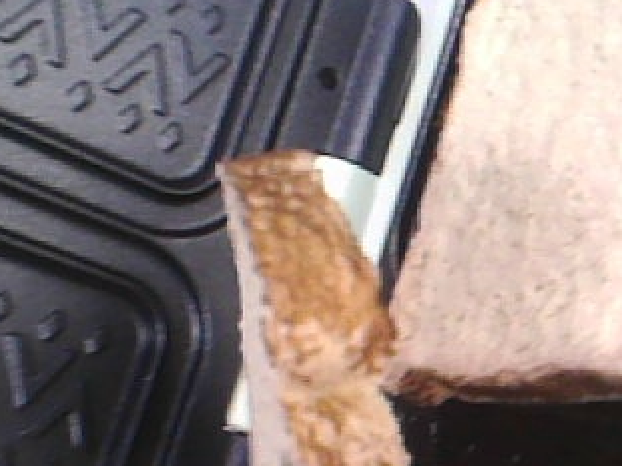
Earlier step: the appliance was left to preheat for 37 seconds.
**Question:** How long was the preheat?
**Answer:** The preheat lasted 37 seconds.

**Question:** depth from camera for the surface at (160, 26)
Reply in plain English.
**Answer:** Roughly 25.7 cm from the viewpoint.

**Question:** Estimate the distance between the camera and the held slice at (311, 349). Reply in plain English.
**Answer:** Roughly 13.0 cm.

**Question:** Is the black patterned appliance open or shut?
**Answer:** It is open, with its patterned inner surface showing.

**Question:** What's the distance to the surface at (605, 445) from the camera position? Reply in plain English.
**Answer:** 18.6 cm, roughly.

**Question:** In terms of depth, which comes first from the camera: the surface at (270, 415) or the surface at (208, 208)? Reply in plain English.
**Answer:** The surface at (270, 415) is the nearer one.

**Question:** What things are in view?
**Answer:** There are pieces of bread and a black appliance plate with raised patterns and a pale edge.

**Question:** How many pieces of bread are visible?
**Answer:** Two pieces of bread are visible.

